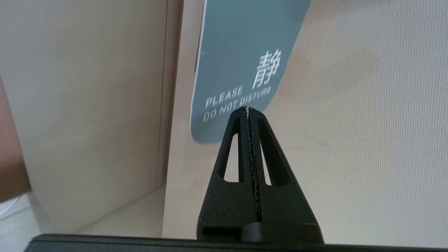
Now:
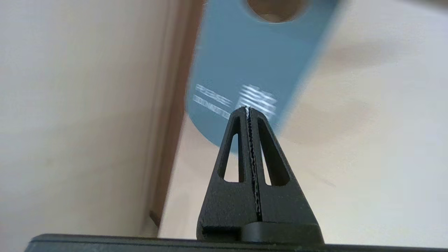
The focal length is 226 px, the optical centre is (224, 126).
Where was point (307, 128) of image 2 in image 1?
[303, 85]
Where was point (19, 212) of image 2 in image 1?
[50, 161]
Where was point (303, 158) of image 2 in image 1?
[299, 117]
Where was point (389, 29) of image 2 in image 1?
out of view
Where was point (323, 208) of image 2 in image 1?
[317, 170]
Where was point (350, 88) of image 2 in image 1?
[353, 35]
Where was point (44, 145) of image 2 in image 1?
[62, 101]
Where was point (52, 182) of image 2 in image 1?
[74, 136]
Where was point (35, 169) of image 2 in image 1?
[56, 124]
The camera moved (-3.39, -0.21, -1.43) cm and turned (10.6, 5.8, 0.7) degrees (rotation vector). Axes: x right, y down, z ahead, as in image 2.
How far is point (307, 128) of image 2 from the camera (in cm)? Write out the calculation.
Same point in image 1: (303, 85)
Lens distortion: small
Without the rotation = (303, 85) rotated by (-10.6, -5.8, -0.7) degrees = (277, 127)
Parallax in x = 277 - 307 = -30 px
Pixels from centre = 277 - 224 = 53 px
Depth = (focal length * move right - pixels from centre * move ahead) / parallax = (226 * (-3.39) - 53 * (-1.43)) / (-30) = (-766.14 - (-75.79)) / (-30) = -690.35 / (-30) = 23.0 cm
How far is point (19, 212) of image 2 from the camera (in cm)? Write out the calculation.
Same point in image 1: (50, 161)
Lens distortion: small
Without the rotation = (50, 161) rotated by (-10.6, -5.8, -0.7) degrees = (0, 214)
Parallax in x = 0 - 19 = -19 px
Pixels from centre = 0 - 224 = -224 px
Depth = (focal length * move right - pixels from centre * move ahead) / parallax = (226 * (-3.39) - (-224) * (-1.43)) / (-19) = (-766.14 - 320.32) / (-19) = -1086.46 / (-19) = 57.2 cm
